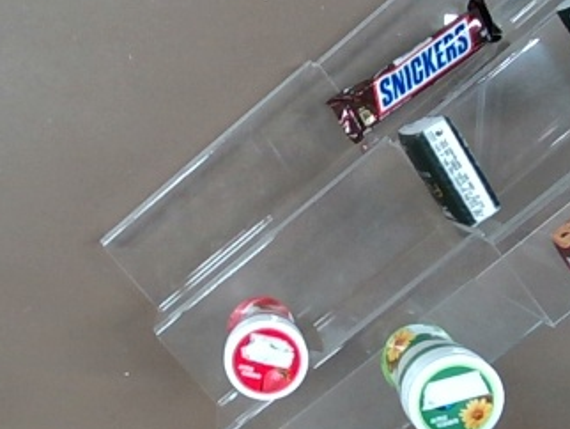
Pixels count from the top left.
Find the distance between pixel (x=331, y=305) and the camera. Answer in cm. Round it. approx. 61 cm
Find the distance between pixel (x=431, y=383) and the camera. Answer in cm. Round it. approx. 37 cm
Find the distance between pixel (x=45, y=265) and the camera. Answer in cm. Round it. approx. 59 cm
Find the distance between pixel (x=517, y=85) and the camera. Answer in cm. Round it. approx. 60 cm
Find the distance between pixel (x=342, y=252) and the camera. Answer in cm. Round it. approx. 61 cm
